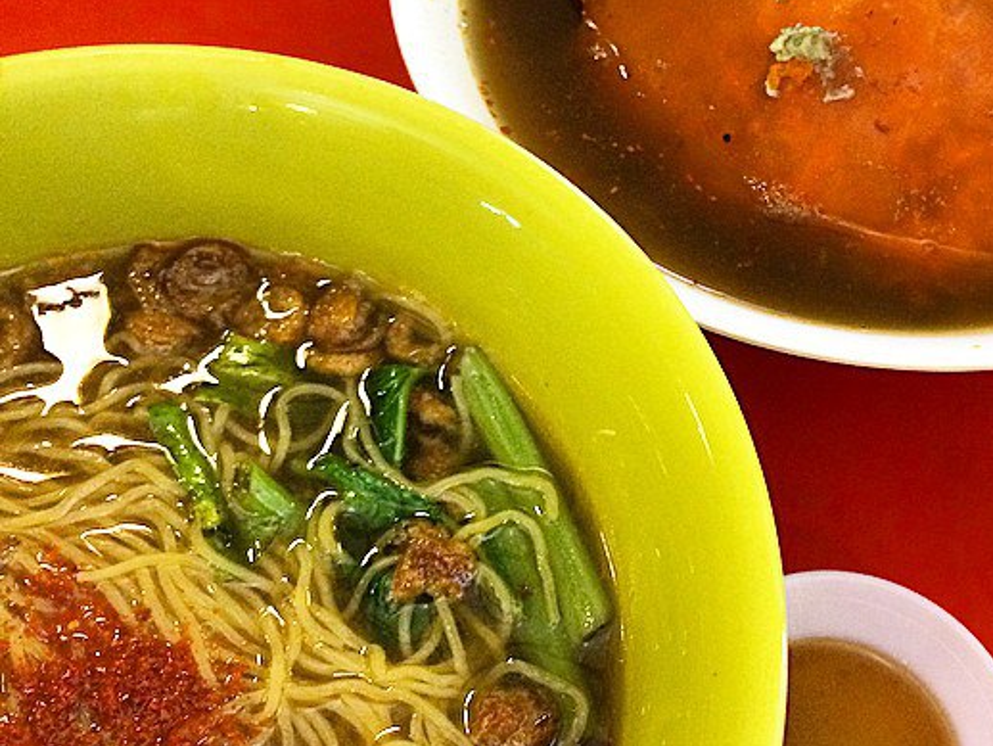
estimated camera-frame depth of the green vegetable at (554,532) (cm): 39
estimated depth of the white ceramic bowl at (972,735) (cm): 43
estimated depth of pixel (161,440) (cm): 40
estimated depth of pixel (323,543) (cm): 40
